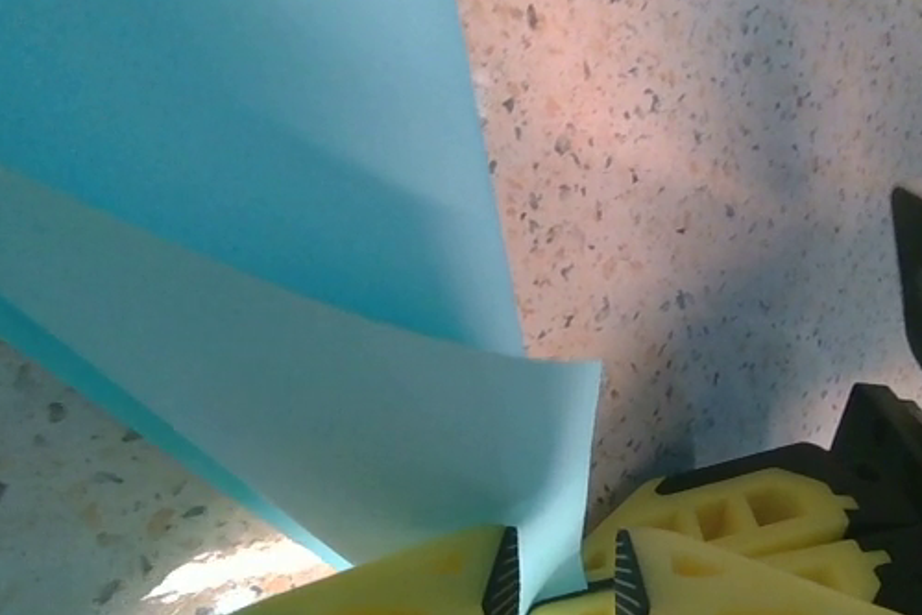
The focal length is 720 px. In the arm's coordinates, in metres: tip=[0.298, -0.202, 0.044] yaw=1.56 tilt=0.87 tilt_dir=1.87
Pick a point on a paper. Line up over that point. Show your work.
Paper: at (326, 418)
Going straight down, the gripper lands at: (445, 494)
Offset right in the picture: about -0.017 m
Offset up in the picture: about 0.017 m
Picture right, in the arm's axes = (cos(yaw), sin(yaw)) = (cos(1.56), sin(1.56)) = (0.011, 1.000)
Picture up, in the arm's axes = (-sin(yaw), cos(yaw)) = (-1.000, 0.011)
Move = offset right * picture right + offset up * picture up = -0.017 * (0.011, 1.000) + 0.017 * (-1.000, 0.011) = (-0.017, -0.017) m
New position = tip + move = (0.298, -0.202) + (-0.017, -0.017) = (0.281, -0.219) m
Distance to move = sqrt((-0.017)^2 + (-0.017)^2) = 0.024 m
Lined up before the move (within 0.02 m)? 0.024 >= 0.02, so no
